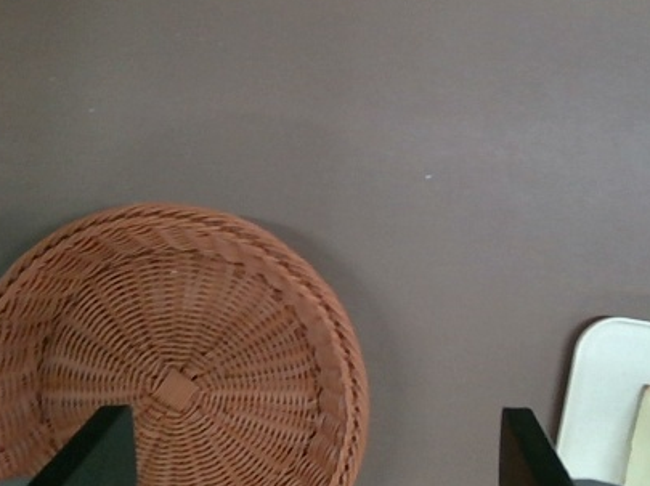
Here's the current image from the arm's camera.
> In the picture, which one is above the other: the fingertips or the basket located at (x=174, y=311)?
The basket located at (x=174, y=311).
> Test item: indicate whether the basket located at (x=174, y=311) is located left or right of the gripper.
Left.
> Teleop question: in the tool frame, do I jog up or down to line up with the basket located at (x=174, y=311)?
Down.
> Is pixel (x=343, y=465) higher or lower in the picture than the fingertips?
Lower.
